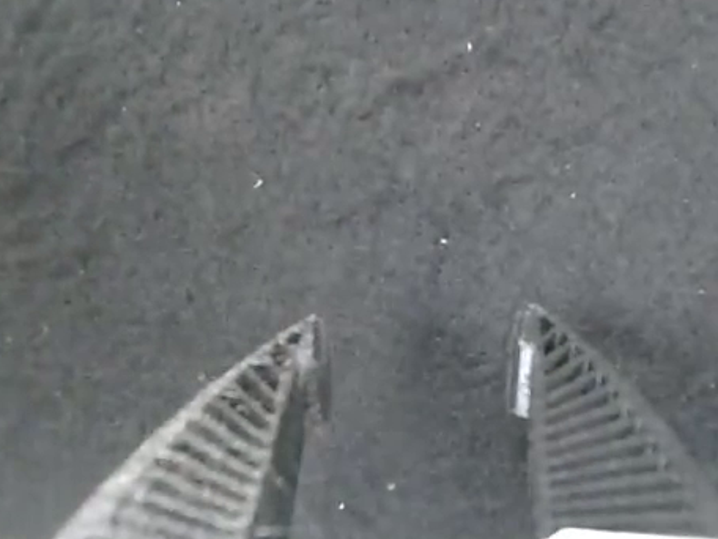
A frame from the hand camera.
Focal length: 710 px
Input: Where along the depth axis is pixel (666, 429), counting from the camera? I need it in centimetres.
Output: 10 cm
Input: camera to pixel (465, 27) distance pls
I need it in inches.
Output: 6 in
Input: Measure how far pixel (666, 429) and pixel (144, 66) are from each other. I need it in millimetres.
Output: 120 mm
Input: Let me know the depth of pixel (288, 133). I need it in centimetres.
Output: 15 cm
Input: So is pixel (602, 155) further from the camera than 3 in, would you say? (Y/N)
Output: Y
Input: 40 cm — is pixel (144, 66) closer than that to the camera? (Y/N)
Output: Y
